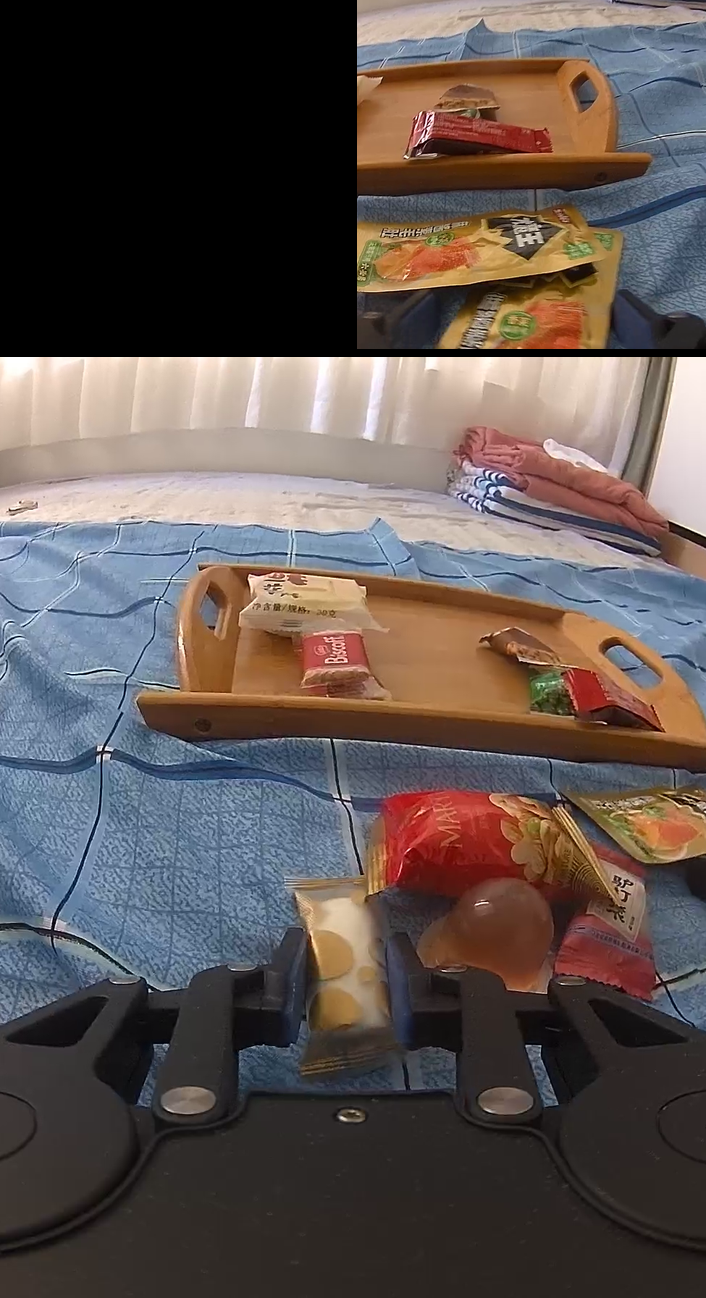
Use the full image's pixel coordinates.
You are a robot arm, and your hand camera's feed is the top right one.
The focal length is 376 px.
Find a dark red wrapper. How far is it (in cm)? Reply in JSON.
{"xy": [480, 135], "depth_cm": 22.7}
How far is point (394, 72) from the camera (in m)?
0.421
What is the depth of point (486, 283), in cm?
16.8
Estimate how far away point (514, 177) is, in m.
0.224
